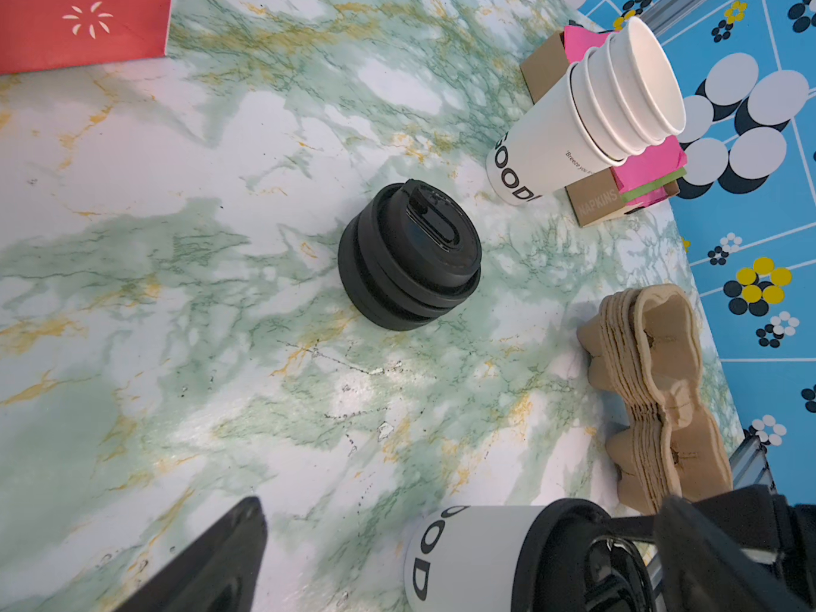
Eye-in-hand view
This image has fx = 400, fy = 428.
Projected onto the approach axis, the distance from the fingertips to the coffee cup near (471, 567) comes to 5.7 cm.
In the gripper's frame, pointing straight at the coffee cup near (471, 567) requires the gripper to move down.
